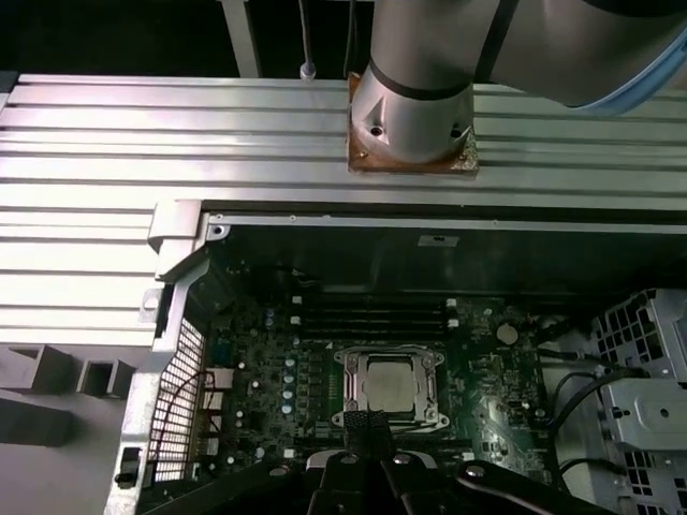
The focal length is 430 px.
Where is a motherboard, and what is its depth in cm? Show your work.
Pixel: (447, 365)
Edges: (209, 379), (544, 391)
Span in the image = sqrt((544 - 209)^2 + (391 - 379)^2) = 335 px
True span: about 30.0 cm
Distance from the camera = focal length * true span / span in the image = 430 * 30.0 / 335 = 38.5 cm
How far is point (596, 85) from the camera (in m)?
0.346
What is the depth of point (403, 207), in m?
0.293
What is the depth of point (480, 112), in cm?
56.2
